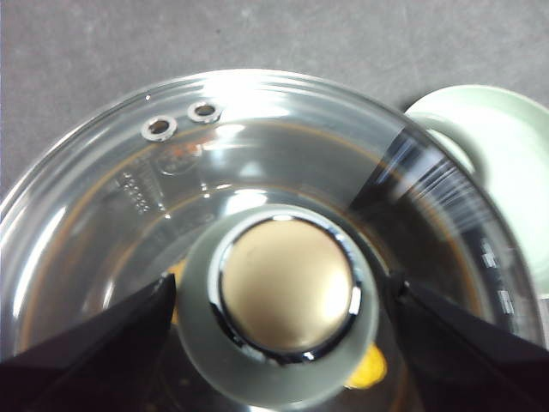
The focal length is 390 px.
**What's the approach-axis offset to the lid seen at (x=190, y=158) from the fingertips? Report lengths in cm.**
Around 9.6 cm.

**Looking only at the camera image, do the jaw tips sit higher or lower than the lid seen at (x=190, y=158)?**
Lower.

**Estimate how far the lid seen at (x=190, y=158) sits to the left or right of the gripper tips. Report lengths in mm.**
Left: 50 mm.

